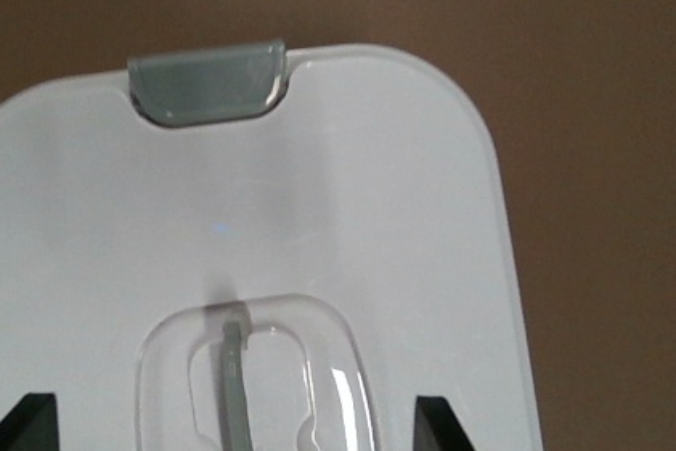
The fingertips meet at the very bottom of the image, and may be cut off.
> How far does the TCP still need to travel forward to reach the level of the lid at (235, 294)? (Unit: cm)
9.5 cm
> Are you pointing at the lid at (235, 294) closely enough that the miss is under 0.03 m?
yes
